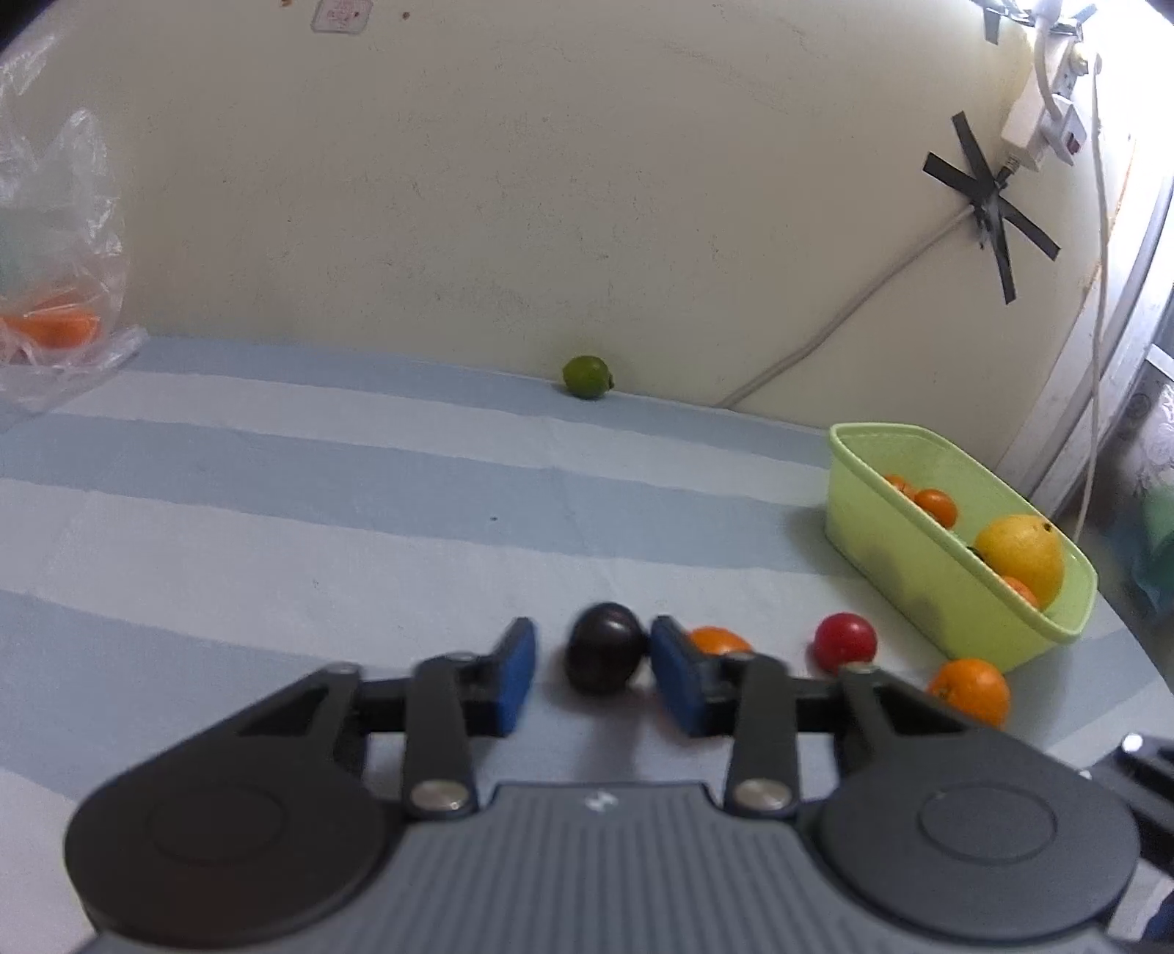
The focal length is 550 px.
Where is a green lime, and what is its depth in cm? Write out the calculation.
Position in the image: (585, 376)
Endpoints: (578, 357), (596, 399)
Size in the image = √((596 - 578)² + (399 - 357)²) = 46 px
True size ≈ 3.0 cm
Distance = focal length × true size / size in the image = 550 × 3.0 / 46 = 35.9 cm
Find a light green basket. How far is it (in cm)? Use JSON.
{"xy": [923, 564], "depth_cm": 22.0}
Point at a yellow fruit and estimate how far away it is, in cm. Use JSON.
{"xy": [1021, 544], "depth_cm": 23.7}
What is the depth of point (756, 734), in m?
0.073
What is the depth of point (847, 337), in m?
0.396
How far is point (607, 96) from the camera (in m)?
0.256
